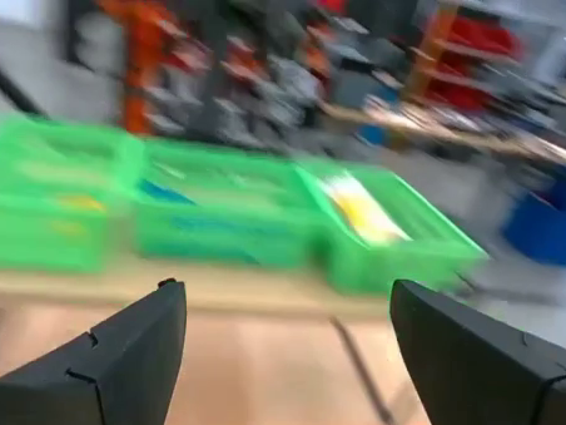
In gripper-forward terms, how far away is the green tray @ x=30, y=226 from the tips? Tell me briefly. Around 131mm forward.
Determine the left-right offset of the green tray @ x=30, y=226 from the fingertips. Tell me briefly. Probably 143mm to the left.
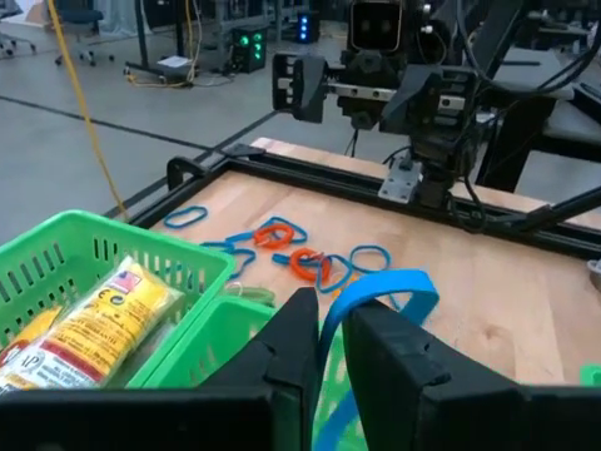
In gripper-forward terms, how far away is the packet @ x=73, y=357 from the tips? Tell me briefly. Around 28mm forward.
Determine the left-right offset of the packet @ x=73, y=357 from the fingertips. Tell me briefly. Probably 92mm to the left.
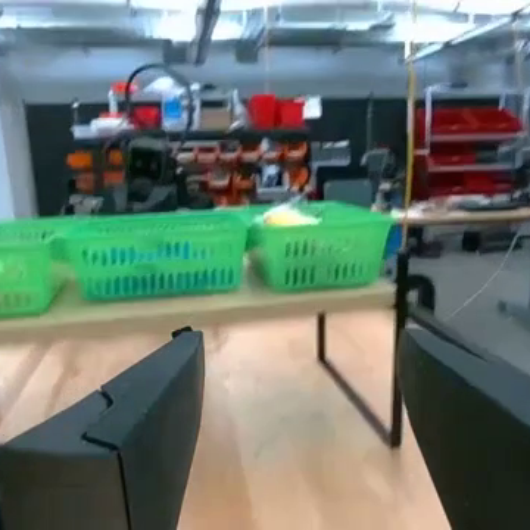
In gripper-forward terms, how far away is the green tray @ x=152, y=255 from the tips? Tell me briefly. Around 259mm forward.
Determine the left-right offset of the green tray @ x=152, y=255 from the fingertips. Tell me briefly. Probably 92mm to the left.
